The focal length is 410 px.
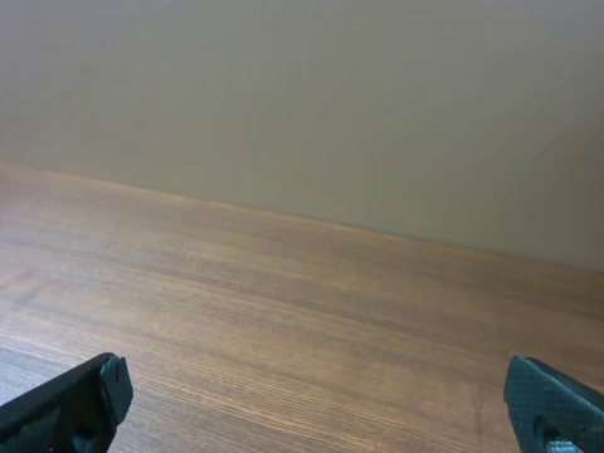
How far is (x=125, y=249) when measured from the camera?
1.703 ft

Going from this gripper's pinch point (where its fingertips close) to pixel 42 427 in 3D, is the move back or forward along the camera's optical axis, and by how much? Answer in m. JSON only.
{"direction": "back", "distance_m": 0.025}

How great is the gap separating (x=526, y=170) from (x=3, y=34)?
81.7 cm

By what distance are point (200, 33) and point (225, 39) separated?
3.9 cm

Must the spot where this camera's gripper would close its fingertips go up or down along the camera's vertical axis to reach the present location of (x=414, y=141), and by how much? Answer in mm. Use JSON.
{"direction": "up", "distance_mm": 151}

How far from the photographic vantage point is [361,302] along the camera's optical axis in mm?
451

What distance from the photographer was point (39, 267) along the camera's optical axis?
47.1cm

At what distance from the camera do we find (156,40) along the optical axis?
59.5cm

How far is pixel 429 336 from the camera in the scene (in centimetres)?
40.7

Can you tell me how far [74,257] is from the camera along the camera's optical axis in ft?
1.63

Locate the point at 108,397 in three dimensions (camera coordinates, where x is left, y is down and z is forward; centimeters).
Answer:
(4.2, 3.7, 9.0)

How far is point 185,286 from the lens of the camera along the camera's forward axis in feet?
1.50

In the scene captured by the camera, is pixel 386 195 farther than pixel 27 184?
No

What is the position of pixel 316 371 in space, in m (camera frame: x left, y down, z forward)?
(-0.013, 0.126, 0.355)

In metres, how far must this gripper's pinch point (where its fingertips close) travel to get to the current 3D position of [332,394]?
0.26

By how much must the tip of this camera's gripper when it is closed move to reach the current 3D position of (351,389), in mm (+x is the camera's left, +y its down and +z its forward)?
(-38, 102, 245)

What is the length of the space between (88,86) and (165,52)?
15.5 cm

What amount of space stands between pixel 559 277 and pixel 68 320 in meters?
0.58

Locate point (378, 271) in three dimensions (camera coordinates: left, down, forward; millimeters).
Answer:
(-97, 57, 516)

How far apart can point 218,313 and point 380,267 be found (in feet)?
0.72

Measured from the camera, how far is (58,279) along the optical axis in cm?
45.3

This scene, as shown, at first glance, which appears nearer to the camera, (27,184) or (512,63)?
(512,63)

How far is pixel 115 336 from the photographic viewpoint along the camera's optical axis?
0.38 m

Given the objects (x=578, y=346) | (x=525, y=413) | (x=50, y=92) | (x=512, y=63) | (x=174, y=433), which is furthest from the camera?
(x=50, y=92)

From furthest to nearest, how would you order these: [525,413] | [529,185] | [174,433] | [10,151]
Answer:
[10,151]
[529,185]
[174,433]
[525,413]

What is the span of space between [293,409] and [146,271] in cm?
25.5

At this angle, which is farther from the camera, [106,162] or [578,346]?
[106,162]
